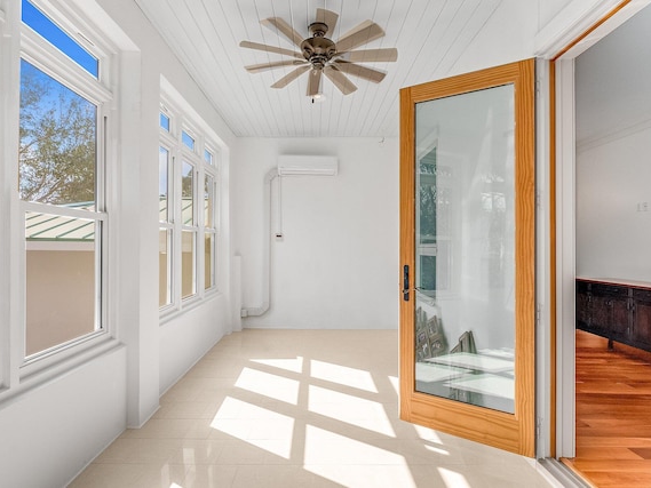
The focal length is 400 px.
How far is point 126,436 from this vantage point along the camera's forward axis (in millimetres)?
2582

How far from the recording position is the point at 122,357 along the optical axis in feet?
8.55

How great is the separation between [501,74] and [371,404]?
2509 mm

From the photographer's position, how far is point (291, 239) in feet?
19.6

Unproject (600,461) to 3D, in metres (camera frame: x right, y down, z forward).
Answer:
(1.56, 1.24, 2.27)

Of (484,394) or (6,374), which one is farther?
(484,394)

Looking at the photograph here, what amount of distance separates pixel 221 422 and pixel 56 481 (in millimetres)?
1034

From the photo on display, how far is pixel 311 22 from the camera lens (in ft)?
9.34

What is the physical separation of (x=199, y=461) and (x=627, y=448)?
254cm

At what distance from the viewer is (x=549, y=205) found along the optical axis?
2.30m

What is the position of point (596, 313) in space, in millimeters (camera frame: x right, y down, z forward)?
(3332, 858, 4913)

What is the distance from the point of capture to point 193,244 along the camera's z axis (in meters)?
4.53

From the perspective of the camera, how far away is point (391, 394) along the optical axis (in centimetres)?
334

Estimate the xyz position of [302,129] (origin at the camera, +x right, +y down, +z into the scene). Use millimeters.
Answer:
(-322, -1605, 5593)

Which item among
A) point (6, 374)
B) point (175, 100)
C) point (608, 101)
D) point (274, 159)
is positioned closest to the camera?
point (6, 374)

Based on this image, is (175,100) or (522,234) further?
(175,100)

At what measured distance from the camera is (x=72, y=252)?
2324mm

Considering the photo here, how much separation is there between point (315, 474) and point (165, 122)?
3166 millimetres

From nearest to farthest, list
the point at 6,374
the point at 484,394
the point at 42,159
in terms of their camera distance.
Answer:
the point at 6,374 < the point at 42,159 < the point at 484,394

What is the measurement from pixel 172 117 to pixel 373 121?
2.56m

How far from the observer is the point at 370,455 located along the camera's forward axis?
2378 mm

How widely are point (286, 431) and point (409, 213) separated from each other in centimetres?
172

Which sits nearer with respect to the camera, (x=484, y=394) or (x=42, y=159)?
(x=42, y=159)
